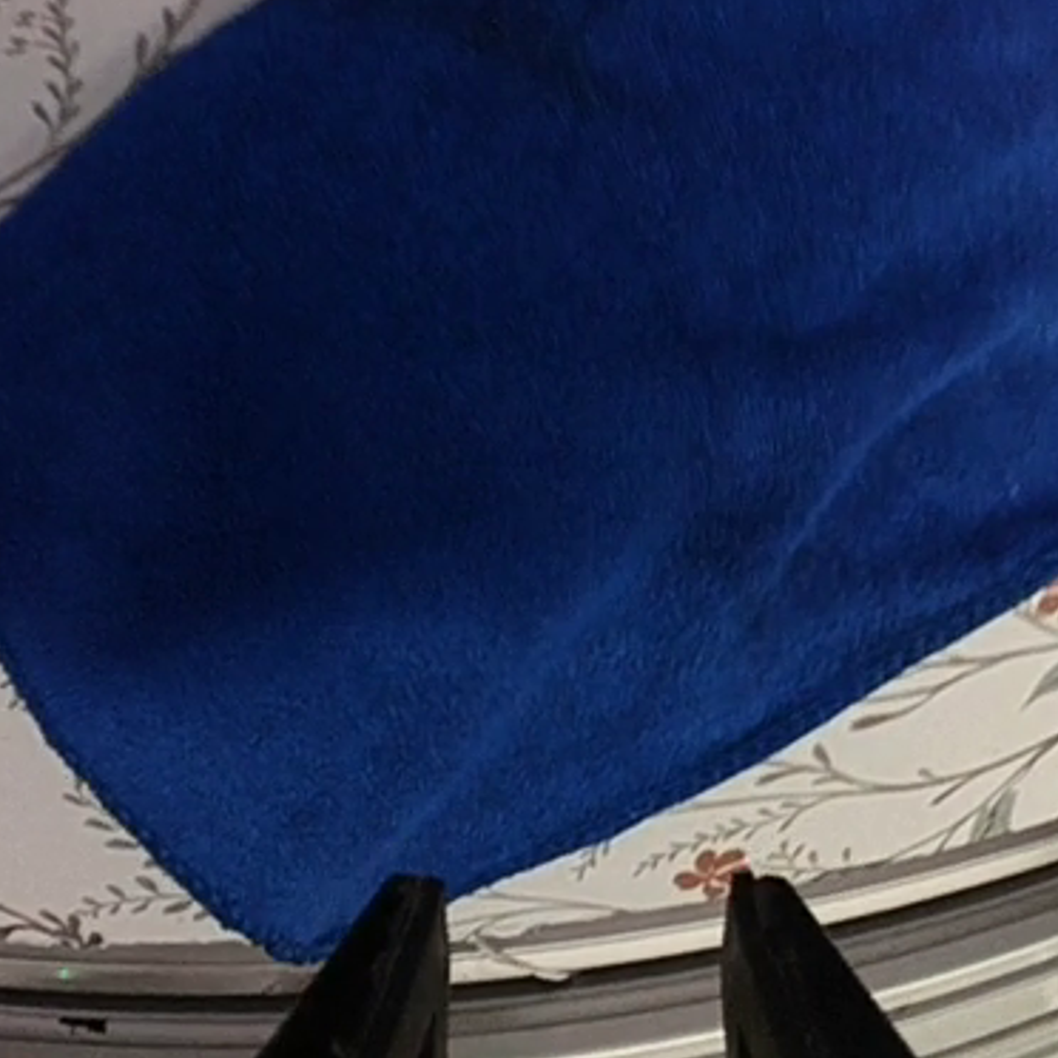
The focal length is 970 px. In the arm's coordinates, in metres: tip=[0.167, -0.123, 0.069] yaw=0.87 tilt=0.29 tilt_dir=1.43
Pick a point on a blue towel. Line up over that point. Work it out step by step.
Blue towel: at (669, 280)
Going straight down, the gripper lands at: (501, 669)
Gap right in the image ≈ 0.025 m
Gap up in the image ≈ 0.057 m
Image right, in the arm's axes = (cos(yaw), sin(yaw)) = (cos(0.87), sin(0.87)) = (0.645, 0.764)
Image up, in the arm's axes = (-sin(yaw), cos(yaw)) = (-0.764, 0.645)
Move = gap right · image right + gap up · image up = 0.025 · (0.645, 0.764) + 0.057 · (-0.764, 0.645) = (-0.027, 0.056) m
New position = tip + move = (0.167, -0.123) + (-0.027, 0.056) = (0.140, -0.067) m
Length of the move = √((-0.027)² + 0.056²) = 0.062 m
Lined up to begin with (within 0.02 m)? 0.062 ≥ 0.02, so no
